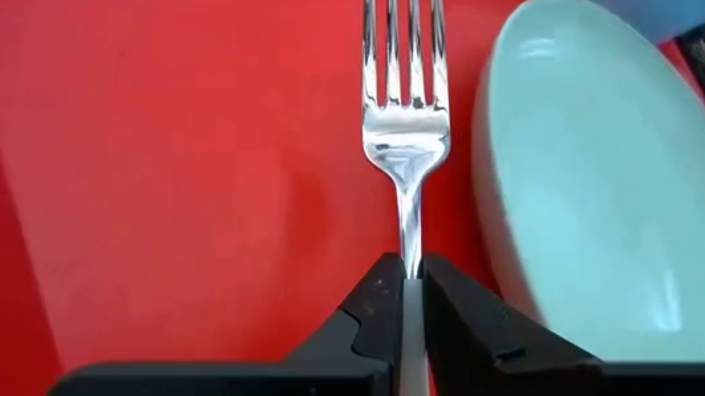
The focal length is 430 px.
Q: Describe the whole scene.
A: A shiny metal fork lies between the black jaws of a gripper, over a bright red surface. To the right is a smooth, pale green dish with a rounded edge, and part of a bluish object shows in the top right corner.
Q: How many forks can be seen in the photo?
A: There is one fork in the photo.
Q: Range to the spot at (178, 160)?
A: The depth is 5.1 inches.
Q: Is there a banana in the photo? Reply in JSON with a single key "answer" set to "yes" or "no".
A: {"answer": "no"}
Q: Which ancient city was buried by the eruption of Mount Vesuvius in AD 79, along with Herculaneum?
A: Pompeii was buried by the eruption along with Herculaneum.
